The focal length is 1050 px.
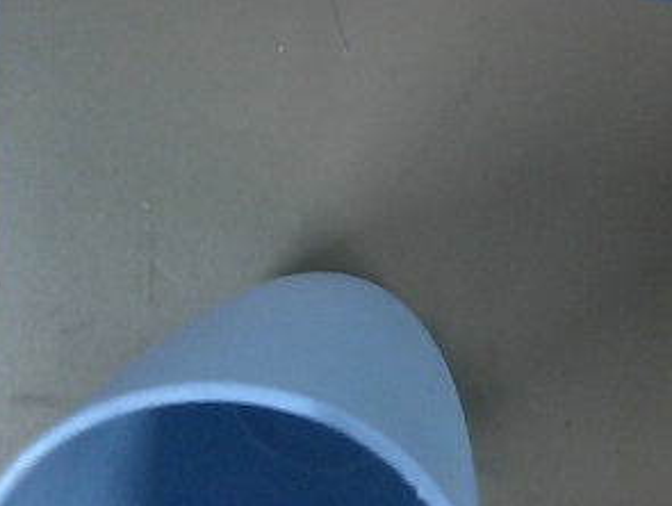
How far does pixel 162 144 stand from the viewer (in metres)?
0.253

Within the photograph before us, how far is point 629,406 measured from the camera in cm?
25.2

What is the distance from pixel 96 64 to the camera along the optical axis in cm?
25.1

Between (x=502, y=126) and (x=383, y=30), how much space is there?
3.5cm

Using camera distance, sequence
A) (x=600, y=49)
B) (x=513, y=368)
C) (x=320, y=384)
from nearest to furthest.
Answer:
(x=320, y=384)
(x=600, y=49)
(x=513, y=368)

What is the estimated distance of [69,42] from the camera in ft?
0.821

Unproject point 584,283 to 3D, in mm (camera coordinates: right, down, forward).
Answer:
(58, 8, 246)

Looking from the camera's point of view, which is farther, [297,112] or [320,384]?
[297,112]

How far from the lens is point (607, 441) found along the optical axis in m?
0.255

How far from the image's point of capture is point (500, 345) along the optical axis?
0.830 ft

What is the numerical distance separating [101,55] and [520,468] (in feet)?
0.457

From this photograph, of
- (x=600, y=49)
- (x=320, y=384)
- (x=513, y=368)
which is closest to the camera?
(x=320, y=384)

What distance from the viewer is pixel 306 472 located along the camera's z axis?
26.7 centimetres

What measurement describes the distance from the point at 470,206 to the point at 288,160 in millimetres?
44

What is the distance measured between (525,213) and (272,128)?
2.44 inches

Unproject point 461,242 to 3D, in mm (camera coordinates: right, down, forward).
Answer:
(29, -2, 248)

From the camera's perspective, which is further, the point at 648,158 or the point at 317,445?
the point at 317,445

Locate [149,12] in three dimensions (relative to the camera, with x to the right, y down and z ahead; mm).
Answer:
(-42, -55, 246)

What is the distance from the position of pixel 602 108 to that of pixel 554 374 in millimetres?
66

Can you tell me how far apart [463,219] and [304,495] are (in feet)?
0.248

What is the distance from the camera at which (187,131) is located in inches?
9.89

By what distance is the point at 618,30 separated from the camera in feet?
0.755
